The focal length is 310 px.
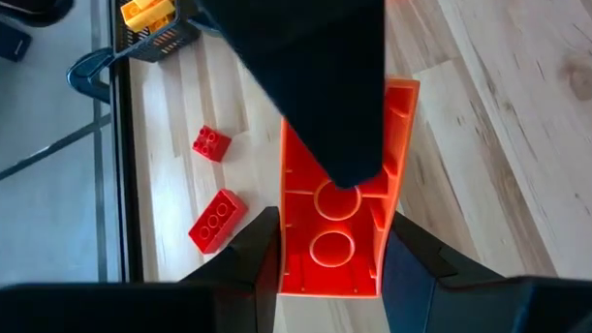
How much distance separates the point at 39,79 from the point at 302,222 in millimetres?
3134

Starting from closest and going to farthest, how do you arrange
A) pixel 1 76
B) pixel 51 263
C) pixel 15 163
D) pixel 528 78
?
pixel 528 78 < pixel 51 263 < pixel 15 163 < pixel 1 76

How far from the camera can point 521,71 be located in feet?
0.821

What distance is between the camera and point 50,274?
1.895 metres

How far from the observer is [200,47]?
1.374ft

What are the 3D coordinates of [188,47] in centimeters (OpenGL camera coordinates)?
(-14.7, 16.2, -42.8)

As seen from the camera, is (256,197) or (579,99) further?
(256,197)

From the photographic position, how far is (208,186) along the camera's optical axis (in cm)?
36.9

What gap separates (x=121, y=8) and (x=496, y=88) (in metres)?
0.455

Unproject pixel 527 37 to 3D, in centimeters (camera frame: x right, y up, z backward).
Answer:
(19.0, 10.6, -25.3)

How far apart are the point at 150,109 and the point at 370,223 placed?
42.3cm

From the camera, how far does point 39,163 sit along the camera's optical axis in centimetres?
219.6

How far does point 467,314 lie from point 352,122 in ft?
0.133

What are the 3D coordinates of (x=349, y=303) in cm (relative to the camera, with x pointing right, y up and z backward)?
(4.7, -12.2, -27.6)

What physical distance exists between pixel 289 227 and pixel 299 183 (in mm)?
14

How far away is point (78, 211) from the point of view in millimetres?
1894

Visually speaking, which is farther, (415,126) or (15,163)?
(15,163)

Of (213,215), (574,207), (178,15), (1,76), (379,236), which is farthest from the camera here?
(1,76)

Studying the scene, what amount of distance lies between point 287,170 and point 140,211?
15.13 inches

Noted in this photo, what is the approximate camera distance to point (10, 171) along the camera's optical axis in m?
2.352

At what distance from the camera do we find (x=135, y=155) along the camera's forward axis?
435 millimetres

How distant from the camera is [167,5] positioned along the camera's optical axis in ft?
1.327
